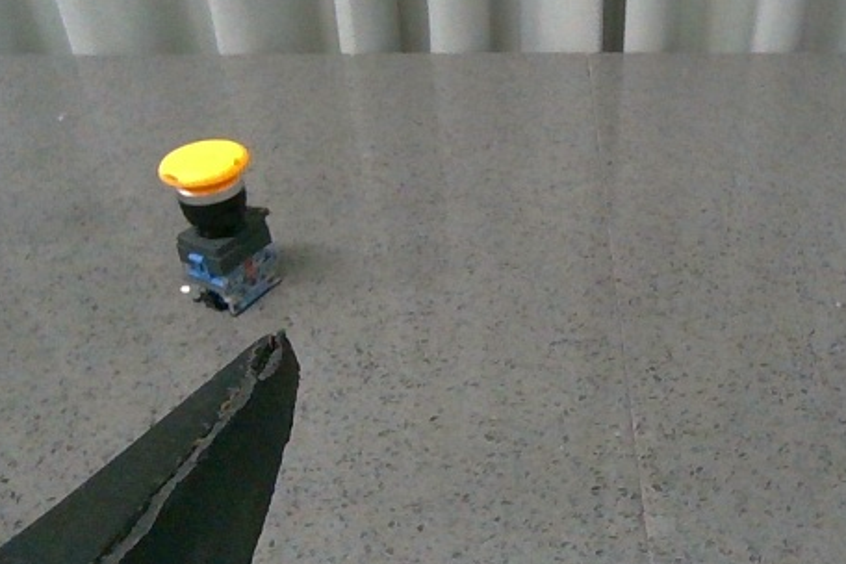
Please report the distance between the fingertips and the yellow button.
264 mm
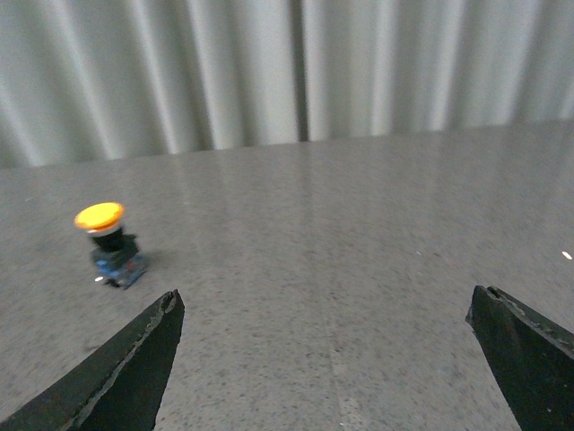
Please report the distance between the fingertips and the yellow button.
268 mm
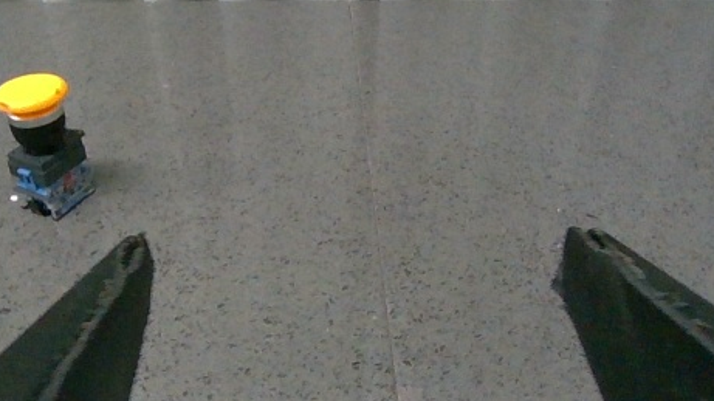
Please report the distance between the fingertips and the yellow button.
264 mm
